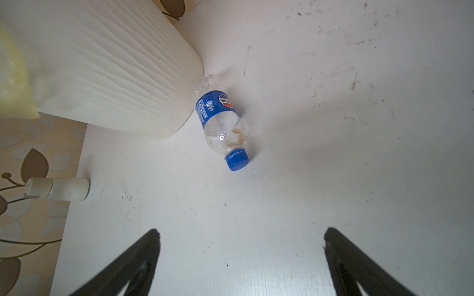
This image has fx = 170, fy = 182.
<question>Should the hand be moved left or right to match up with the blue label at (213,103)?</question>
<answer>Pretty sure it's left.</answer>
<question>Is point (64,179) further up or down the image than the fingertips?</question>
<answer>Point (64,179) is further up in the image.</answer>
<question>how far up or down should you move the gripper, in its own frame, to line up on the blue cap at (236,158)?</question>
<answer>It's 2.9 centimetres down in the gripper's frame.</answer>
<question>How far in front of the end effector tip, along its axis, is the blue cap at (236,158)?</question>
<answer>13.2 centimetres in the pointing direction.</answer>
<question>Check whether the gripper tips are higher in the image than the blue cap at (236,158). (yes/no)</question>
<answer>No.</answer>
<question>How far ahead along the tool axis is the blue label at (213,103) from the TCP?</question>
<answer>Still 18.0 centimetres.</answer>
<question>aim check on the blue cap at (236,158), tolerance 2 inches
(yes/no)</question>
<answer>yes</answer>
